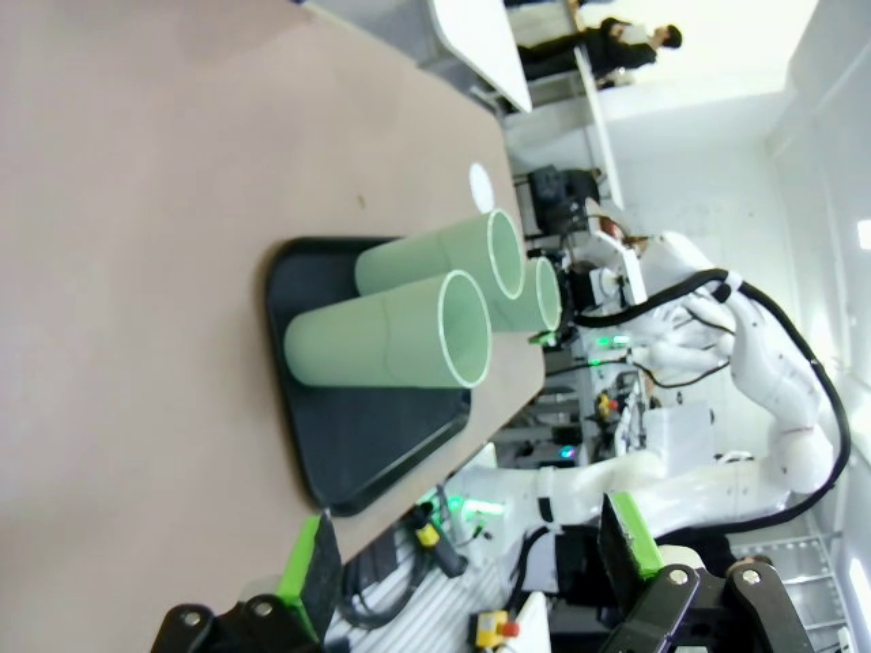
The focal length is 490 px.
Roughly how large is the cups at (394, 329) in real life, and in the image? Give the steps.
Actual size ≈ 17.3 cm
Edge pixels: (286, 329), (490, 329)
Size in the image = 490 - 286 = 204 px
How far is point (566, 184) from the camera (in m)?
3.028
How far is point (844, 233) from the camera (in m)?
2.981
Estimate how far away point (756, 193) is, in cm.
381.0
